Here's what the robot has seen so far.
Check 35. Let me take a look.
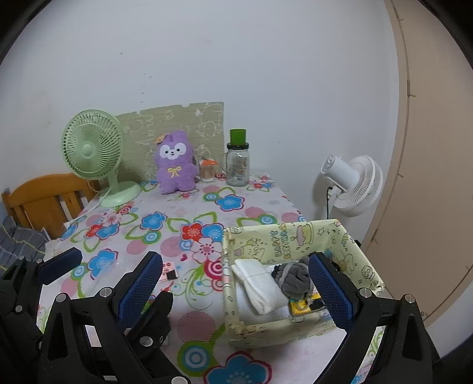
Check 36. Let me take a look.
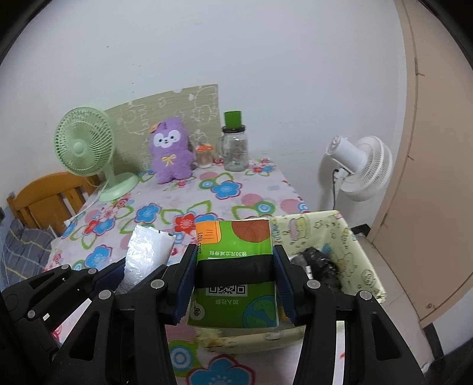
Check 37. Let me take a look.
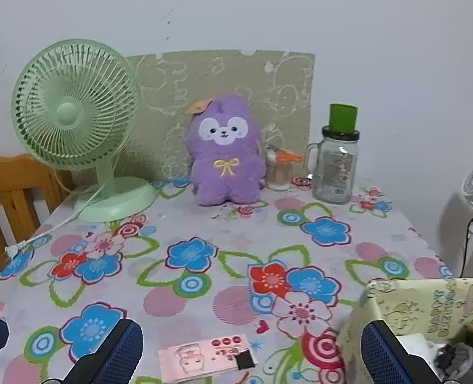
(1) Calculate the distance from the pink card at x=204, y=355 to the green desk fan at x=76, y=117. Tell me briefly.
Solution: approx 36.6 cm
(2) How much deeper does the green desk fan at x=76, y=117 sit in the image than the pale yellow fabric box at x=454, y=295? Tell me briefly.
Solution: About 18.4 cm further away.
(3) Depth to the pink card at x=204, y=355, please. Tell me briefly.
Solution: Somewhere near 26.3 cm.
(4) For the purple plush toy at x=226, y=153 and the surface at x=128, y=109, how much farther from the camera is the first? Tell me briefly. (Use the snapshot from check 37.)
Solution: Just about 11.2 cm.
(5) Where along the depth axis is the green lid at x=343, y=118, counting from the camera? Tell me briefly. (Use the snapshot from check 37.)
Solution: 51.7 cm or so.
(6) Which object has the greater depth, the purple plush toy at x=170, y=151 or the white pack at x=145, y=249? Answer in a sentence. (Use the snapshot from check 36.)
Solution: The purple plush toy is deeper.
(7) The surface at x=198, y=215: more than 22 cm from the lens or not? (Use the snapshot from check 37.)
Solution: yes
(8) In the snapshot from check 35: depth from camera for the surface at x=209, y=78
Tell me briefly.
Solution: Maybe 53.6 cm.
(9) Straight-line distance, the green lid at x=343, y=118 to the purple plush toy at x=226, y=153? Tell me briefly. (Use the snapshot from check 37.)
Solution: Somewhere around 21.7 cm.
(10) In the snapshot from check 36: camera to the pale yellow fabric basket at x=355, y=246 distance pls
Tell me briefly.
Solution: 18.8 cm.
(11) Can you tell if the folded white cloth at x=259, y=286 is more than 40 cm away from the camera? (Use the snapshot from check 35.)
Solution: no
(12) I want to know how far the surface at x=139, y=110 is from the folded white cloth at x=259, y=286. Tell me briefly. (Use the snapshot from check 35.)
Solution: Best guess: 67.0 cm.
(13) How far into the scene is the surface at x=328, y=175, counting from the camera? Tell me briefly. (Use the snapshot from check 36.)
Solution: About 81.3 cm from the camera.
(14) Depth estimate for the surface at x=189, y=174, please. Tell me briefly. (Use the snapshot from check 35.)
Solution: Depth: 57.4 cm.
